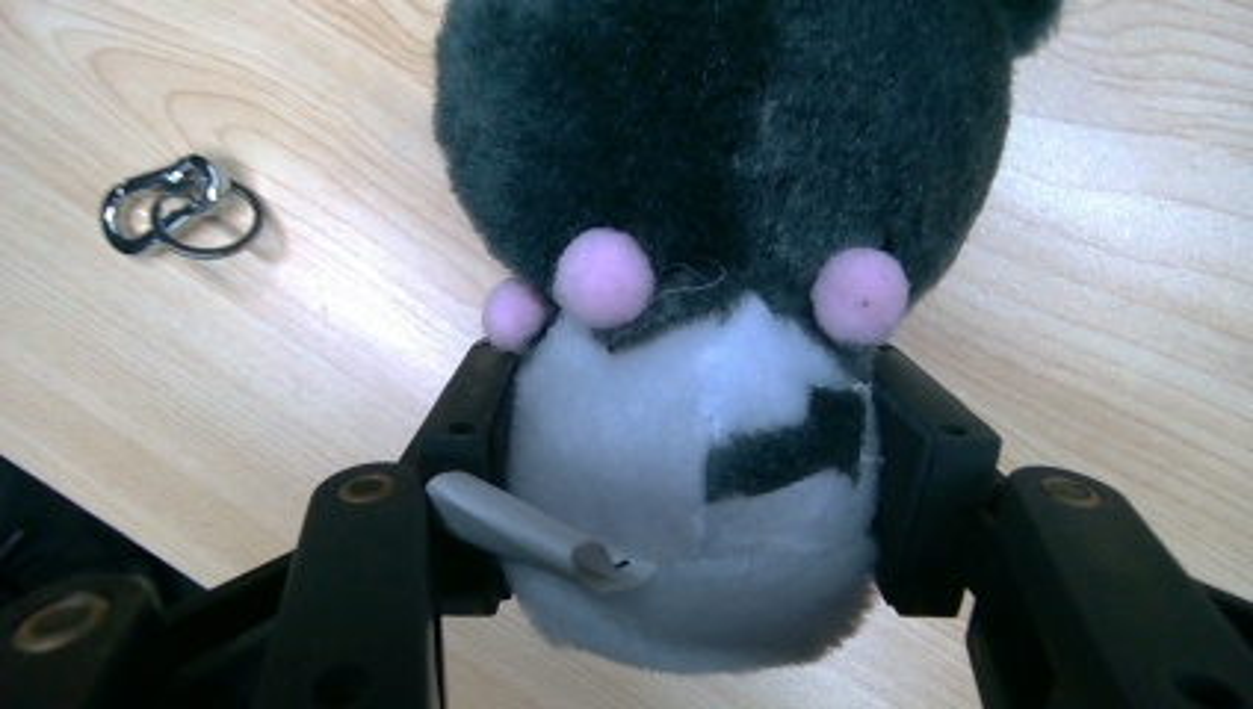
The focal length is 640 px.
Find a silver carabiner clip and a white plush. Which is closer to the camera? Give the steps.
Silver carabiner clip: pixel (184, 193), depth ~ 19.7 cm
White plush: pixel (749, 601), depth ~ 7.7 cm
Depths: 7.7 < 19.7
Answer: white plush
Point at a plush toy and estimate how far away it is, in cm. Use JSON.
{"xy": [725, 155], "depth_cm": 7.1}
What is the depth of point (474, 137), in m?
0.077
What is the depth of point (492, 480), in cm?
7.9
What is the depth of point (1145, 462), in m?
0.174
